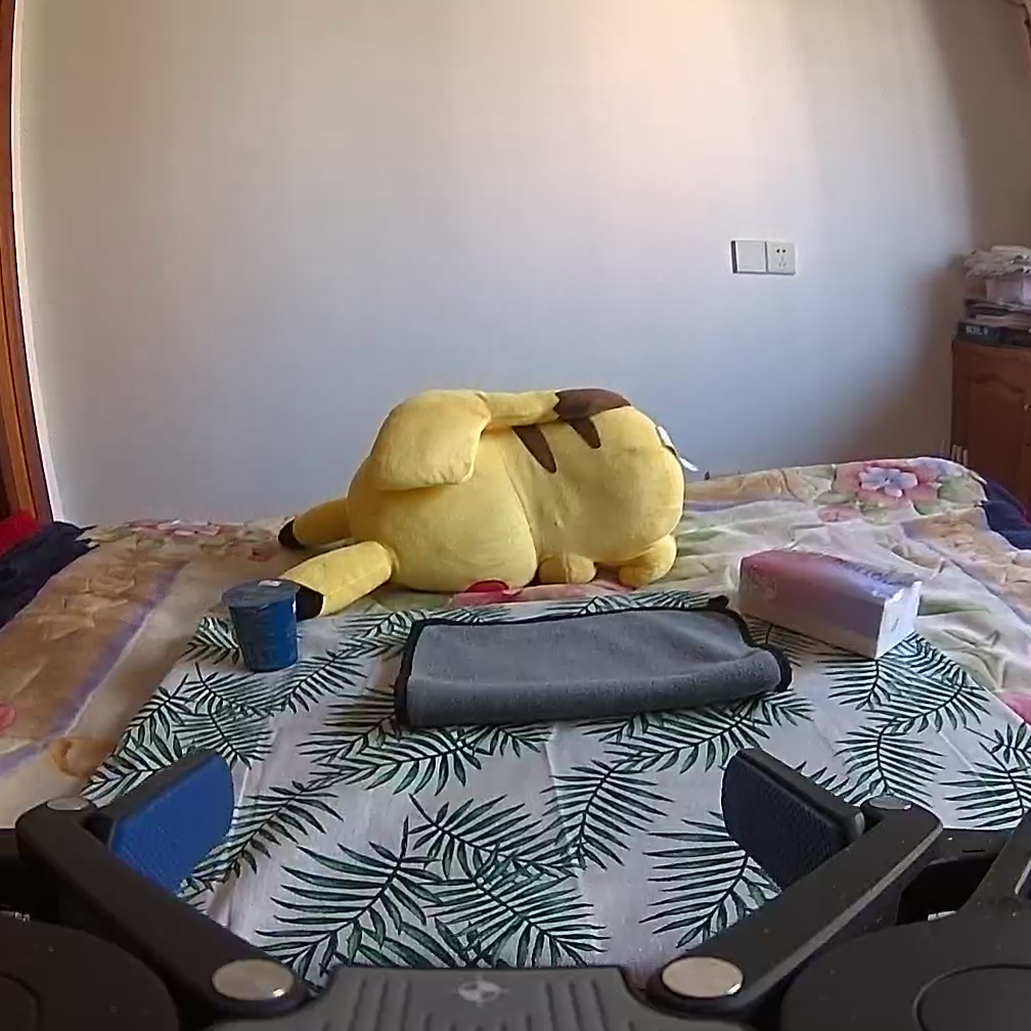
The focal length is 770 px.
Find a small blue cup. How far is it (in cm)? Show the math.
Location: (262, 607)
Endpoints: (260, 580), (260, 671)
Span in pixels = 671 - 580 = 91 px
Physical span ≈ 7.7 cm
Distance from the camera = focal length * physical span / span in pixels = 770 * 7.7 / 91 = 65.2 cm
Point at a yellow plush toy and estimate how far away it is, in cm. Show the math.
Location: (473, 487)
Endpoints: (472, 390), (488, 580)
Span in pixels = sqrt((488 - 472)^2 + (580 - 390)^2) = 191 px
Physical span ≈ 20.9 cm
Distance from the camera = focal length * physical span / span in pixels = 770 * 20.9 / 191 = 84.3 cm
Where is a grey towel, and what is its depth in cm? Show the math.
Location: (557, 667)
Endpoints: (400, 674), (779, 655)
Span in pixels = sqrt((779 - 400)^2 + (674 - 655)^2) = 379 px
Physical span ≈ 28.4 cm
Distance from the camera = focal length * physical span / span in pixels = 770 * 28.4 / 379 = 57.7 cm
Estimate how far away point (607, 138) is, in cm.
155.8
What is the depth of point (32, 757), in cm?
50.5
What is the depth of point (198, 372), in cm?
172.5
